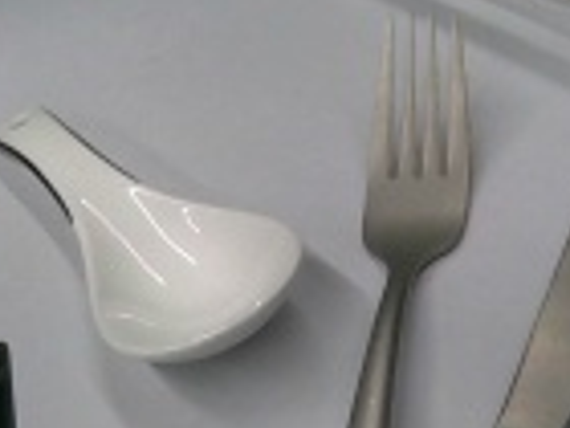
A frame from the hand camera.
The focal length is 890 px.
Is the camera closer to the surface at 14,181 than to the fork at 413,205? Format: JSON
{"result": false}
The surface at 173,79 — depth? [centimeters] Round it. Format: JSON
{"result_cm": 26}
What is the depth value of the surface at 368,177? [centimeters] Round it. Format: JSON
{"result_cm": 21}
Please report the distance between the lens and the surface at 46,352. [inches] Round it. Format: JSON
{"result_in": 8}
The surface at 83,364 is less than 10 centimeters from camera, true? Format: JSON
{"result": false}
